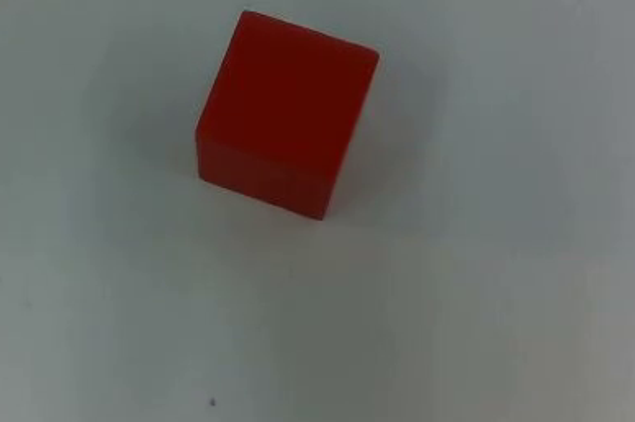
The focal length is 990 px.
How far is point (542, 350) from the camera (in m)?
0.355
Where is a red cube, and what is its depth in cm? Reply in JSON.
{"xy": [287, 112], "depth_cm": 33.0}
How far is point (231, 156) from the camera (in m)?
0.338
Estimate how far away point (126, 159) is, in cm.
37.9
